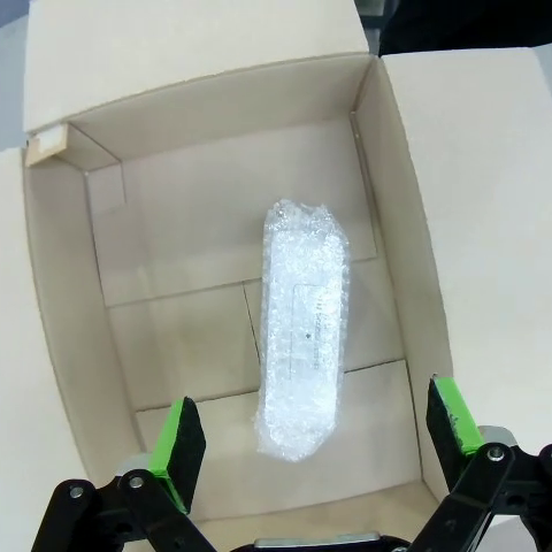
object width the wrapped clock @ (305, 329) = 6 centimetres
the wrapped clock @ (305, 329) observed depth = 27 centimetres
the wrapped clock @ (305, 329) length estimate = 17 centimetres
